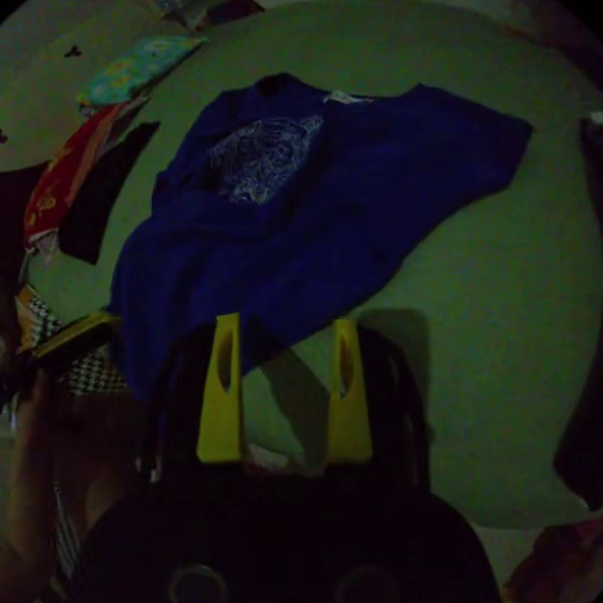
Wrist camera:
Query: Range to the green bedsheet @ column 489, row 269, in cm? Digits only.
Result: 16.0
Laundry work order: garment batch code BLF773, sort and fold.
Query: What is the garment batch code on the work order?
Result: BLF773
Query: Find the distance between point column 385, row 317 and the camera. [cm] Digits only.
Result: 17.9
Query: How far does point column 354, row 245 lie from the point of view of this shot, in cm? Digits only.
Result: 19.6
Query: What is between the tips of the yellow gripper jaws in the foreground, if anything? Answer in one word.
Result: Nothing
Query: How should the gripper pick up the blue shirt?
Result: Pinch a fold of the fabric gently and lift slowly so it doesn't snag or drag other items.
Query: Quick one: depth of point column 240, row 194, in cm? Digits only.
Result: 23.9
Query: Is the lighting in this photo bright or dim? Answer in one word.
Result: Dim
